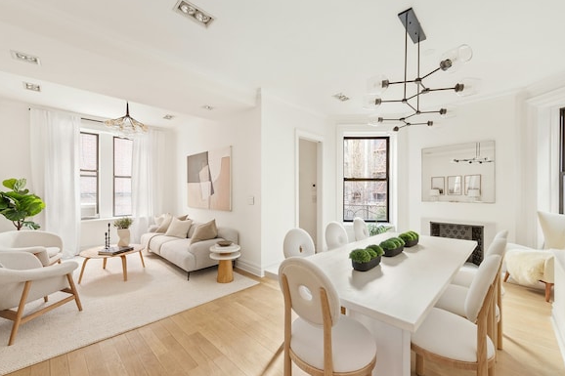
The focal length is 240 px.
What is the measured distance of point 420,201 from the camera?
4.40m

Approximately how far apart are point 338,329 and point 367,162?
167 inches

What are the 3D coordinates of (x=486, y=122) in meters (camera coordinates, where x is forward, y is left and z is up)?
(3.84, -3.14, 1.00)

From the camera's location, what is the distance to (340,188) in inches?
196

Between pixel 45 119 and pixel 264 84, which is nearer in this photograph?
pixel 264 84

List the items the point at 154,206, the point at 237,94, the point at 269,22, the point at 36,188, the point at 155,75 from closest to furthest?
the point at 269,22, the point at 155,75, the point at 237,94, the point at 36,188, the point at 154,206

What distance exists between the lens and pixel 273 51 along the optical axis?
256 centimetres

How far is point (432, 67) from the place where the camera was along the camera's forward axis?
9.63ft

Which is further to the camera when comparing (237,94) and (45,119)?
(45,119)

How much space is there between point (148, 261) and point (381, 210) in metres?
4.62

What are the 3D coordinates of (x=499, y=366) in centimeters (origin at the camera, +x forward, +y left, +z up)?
(174, -156, -130)

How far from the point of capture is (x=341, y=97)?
12.8 ft

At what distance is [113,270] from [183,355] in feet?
8.93

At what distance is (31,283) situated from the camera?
2.01 m

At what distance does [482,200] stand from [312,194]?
2.79m

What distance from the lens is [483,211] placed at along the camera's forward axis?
3.83 meters

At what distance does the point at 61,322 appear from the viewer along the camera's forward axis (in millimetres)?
2226

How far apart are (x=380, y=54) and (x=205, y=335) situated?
10.8 feet

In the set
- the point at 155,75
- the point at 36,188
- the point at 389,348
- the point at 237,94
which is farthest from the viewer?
the point at 36,188

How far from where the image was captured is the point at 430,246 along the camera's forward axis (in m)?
2.40

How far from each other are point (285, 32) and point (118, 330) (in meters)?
3.14

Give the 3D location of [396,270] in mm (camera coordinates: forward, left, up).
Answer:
(1691, -795, -579)

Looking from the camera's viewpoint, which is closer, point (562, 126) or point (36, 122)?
point (562, 126)
